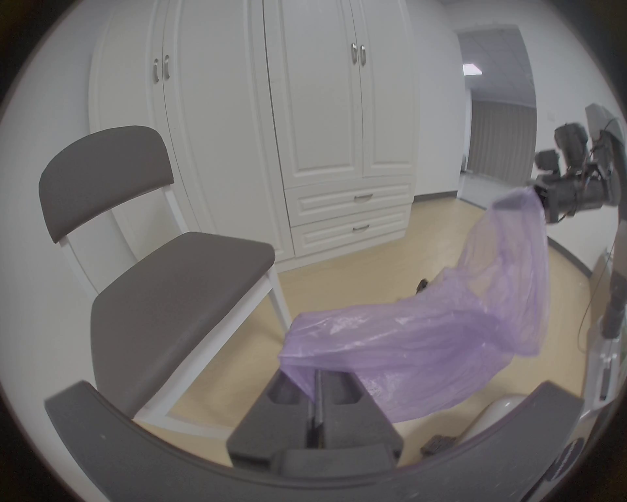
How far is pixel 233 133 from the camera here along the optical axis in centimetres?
52.0

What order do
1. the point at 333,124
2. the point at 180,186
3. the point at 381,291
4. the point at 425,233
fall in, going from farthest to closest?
the point at 425,233, the point at 381,291, the point at 333,124, the point at 180,186

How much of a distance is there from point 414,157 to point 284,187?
772 millimetres

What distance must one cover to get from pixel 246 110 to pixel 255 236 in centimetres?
53.2

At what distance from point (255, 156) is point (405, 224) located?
988mm

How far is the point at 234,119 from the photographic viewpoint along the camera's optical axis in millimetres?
492

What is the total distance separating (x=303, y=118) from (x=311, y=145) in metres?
0.115

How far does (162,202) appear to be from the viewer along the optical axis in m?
0.540

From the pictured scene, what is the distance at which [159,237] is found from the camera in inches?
23.50

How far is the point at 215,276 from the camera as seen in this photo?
25.9 centimetres

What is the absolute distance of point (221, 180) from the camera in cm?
59.4

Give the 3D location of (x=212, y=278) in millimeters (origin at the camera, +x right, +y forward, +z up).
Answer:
(-168, 255, -44)

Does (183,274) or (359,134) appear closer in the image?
(183,274)

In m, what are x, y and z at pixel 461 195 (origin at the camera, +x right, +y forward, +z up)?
(2.246, 1.970, 0.857)

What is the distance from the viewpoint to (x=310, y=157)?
663 mm

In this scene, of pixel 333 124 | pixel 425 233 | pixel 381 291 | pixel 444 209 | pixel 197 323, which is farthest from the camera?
pixel 444 209

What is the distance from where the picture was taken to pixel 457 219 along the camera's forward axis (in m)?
1.328

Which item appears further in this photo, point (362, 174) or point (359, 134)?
point (362, 174)

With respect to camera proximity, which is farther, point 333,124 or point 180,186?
point 333,124

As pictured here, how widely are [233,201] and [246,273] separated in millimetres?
513

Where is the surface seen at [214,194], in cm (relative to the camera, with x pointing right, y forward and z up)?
(-40.1, 61.1, 23.4)

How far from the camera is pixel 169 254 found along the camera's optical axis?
34.0 centimetres

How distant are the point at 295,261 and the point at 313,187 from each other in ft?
1.345
